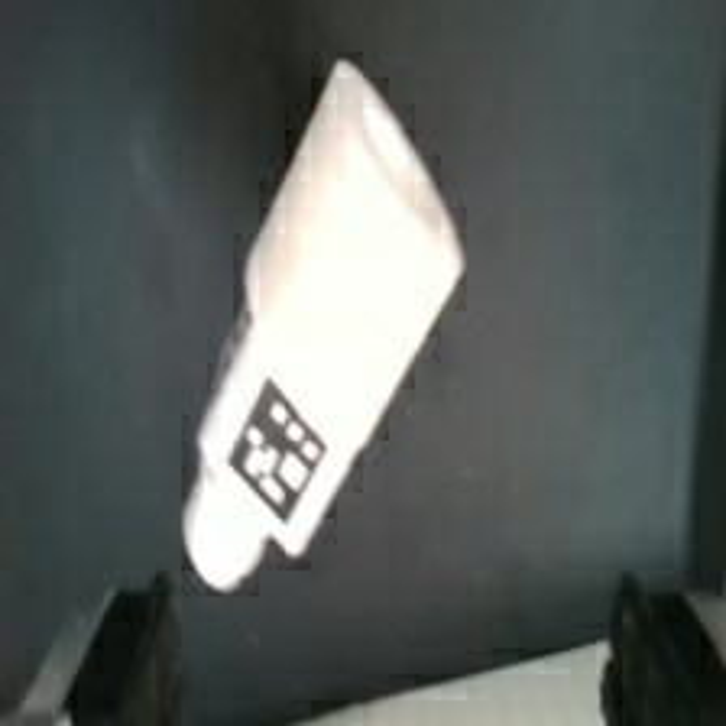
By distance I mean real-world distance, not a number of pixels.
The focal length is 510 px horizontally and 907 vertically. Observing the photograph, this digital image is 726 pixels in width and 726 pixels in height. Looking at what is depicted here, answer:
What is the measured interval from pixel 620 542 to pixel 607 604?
0.63 inches

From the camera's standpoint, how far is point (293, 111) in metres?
0.152

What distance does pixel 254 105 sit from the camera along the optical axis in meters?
0.151

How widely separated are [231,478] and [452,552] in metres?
0.088

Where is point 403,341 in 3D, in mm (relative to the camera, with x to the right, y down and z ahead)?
(9, -2, 127)

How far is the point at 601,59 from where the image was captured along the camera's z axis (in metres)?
0.158

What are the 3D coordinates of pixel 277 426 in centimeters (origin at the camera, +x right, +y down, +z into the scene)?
(-2.4, 1.0, 13.3)

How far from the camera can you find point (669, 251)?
0.173 m

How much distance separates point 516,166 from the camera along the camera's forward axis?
0.162 m

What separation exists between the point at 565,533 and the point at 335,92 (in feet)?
0.424

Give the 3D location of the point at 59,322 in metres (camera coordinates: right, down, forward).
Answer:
(-0.095, -0.006, 0.159)

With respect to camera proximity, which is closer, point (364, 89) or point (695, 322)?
point (364, 89)

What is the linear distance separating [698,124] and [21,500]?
0.231 metres

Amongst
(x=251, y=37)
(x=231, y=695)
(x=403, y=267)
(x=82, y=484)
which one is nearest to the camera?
(x=403, y=267)

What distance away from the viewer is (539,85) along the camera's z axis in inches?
6.19

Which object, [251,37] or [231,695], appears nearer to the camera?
[251,37]

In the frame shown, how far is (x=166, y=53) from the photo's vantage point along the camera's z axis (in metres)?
0.146

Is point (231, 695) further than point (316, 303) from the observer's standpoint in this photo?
Yes

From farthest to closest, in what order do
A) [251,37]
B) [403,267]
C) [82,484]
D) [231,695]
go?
[231,695] → [82,484] → [251,37] → [403,267]

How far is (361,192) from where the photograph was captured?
11.6 cm

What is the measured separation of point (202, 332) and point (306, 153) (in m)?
0.058

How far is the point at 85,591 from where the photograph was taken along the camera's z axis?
178 millimetres
